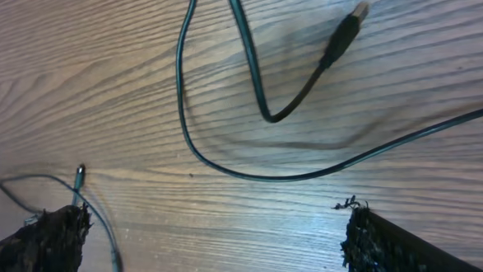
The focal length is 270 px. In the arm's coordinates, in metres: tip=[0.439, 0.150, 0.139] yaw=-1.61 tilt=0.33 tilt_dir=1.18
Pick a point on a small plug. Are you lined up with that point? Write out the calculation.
Small plug: pixel (349, 28)
Going straight down, the gripper lands at: (273, 112)
Gap right in the picture ≈ 0.048 m
Gap up in the picture ≈ 0.067 m
Picture right, in the arm's axes = (cos(yaw), sin(yaw)) = (cos(-1.61), sin(-1.61)) = (-0.039, -0.999)
Picture up, in the arm's axes = (-sin(yaw), cos(yaw)) = (0.999, -0.039)
Move = gap right × picture right + gap up × picture up = 0.048 × (-0.039, -0.999) + 0.067 × (0.999, -0.039) = (0.065, -0.051) m
Goal = tip + move = (0.439, 0.150) + (0.065, -0.051) = (0.504, 0.099) m
Length of the move = √(0.065² + (-0.051)²) = 0.083 m
Lined up (within 0.02 m)? 0.083 ≥ 0.02, so no
